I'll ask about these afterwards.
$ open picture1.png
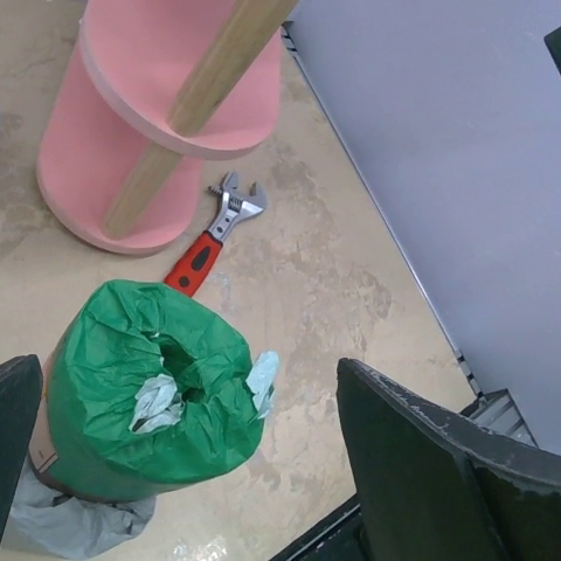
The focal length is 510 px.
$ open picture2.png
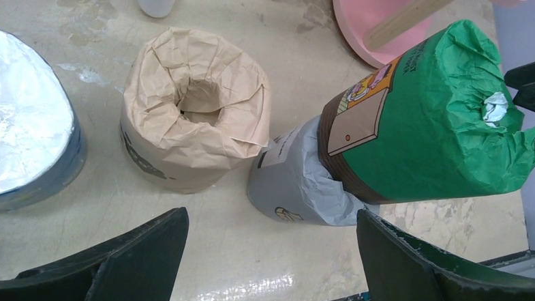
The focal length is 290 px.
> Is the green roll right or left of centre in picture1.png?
left
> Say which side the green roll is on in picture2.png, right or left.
right
